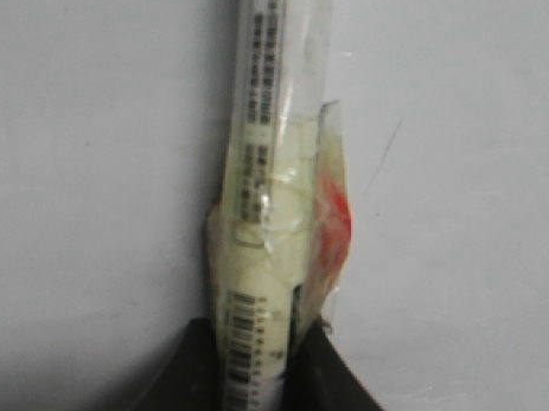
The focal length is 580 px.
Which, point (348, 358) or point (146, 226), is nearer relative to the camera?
point (146, 226)

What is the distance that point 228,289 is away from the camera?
0.331ft

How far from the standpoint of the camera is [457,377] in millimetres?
148

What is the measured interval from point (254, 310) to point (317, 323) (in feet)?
0.062

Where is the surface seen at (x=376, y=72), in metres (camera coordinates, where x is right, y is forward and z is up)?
(0.021, 0.119, 0.027)

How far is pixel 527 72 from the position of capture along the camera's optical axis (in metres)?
0.126

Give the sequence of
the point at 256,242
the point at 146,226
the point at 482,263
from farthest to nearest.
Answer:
the point at 482,263 → the point at 146,226 → the point at 256,242

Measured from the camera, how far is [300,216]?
0.098 metres

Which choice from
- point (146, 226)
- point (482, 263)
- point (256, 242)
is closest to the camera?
point (256, 242)

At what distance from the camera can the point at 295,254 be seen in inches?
3.92

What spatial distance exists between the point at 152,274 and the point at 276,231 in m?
0.037

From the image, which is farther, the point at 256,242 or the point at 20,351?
the point at 20,351

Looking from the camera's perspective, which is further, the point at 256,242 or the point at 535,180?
the point at 535,180

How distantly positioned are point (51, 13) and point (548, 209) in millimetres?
114

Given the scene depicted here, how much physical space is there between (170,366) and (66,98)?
5.2 cm

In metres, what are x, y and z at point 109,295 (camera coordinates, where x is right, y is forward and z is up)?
(-0.034, 0.121, -0.019)

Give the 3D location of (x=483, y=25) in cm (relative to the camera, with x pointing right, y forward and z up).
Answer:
(4.2, 12.1, 3.7)

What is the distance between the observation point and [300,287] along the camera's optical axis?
0.103 meters

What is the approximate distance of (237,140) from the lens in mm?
97

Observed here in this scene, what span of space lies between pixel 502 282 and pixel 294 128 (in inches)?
2.97

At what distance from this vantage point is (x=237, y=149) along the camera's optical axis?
9.7 centimetres

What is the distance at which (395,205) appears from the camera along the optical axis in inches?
5.07
